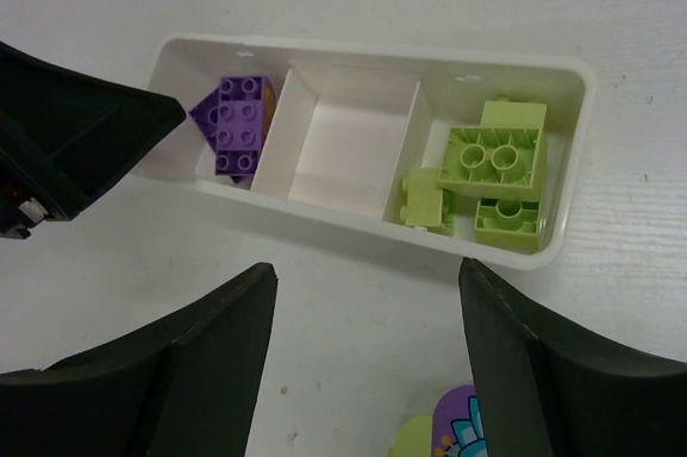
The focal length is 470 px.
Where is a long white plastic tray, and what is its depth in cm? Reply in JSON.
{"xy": [366, 112], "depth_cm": 30.9}
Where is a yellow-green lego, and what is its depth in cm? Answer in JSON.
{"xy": [411, 451], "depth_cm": 22.6}
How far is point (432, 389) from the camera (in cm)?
25.9
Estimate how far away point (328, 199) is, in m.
0.304
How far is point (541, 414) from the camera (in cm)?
7.1
